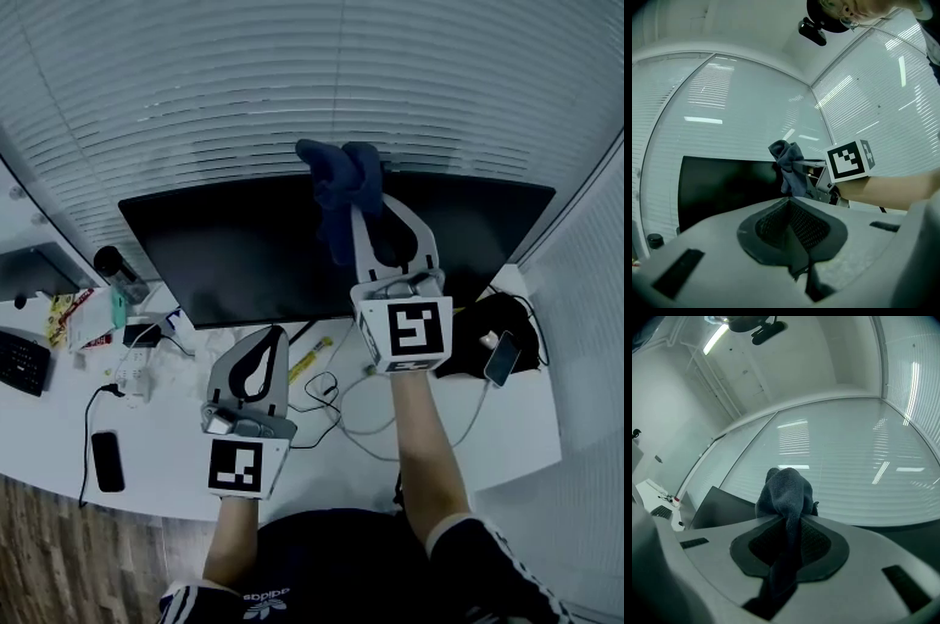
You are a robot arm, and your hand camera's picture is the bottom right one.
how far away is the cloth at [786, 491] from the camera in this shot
10.2 cm or so.
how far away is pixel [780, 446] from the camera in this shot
59.3 cm or so.
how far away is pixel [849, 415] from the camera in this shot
52.8 cm or so.
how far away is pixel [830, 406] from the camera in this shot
72.8 cm or so.
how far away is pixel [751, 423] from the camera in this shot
132.7 cm or so.
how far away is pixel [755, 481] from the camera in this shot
48.9 cm or so.
